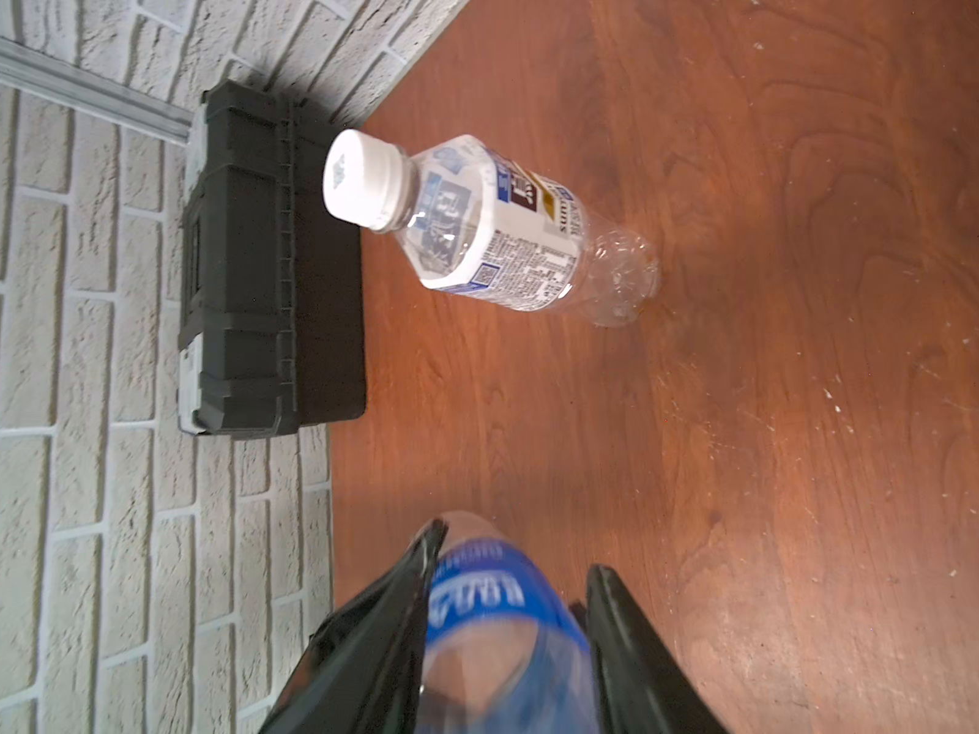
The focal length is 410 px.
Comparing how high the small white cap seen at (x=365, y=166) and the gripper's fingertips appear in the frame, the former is higher.
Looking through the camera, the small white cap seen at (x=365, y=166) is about 14.4 cm away.
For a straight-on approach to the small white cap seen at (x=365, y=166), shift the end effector 5.2 cm left and 8.0 cm up.
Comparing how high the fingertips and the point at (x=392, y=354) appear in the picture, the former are lower.
